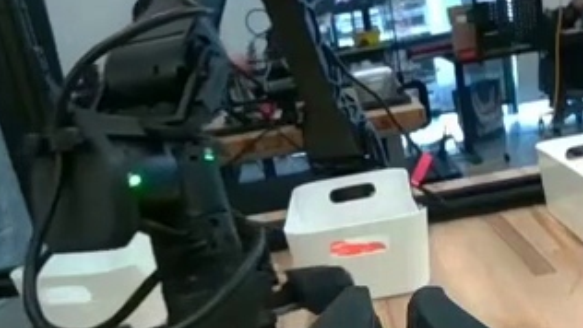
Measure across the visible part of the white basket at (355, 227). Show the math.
Physical span ≈ 12.6 cm
Edge pixels: (291, 249), (427, 226)
Span in pixels = √((427 - 291)² + (249 - 226)²) = 138 px
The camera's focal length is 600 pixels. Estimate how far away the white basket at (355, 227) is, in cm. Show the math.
Depth = focal length · physical span / span in pixels = 600 · 12.6 / 138 = 54.8 cm
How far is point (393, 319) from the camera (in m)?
0.54
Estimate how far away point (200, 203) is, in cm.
34.2
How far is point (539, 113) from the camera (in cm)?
379.6
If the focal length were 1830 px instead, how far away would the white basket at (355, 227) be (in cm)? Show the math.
Depth = focal length · physical span / span in pixels = 1830 · 12.6 / 138 = 167.1 cm
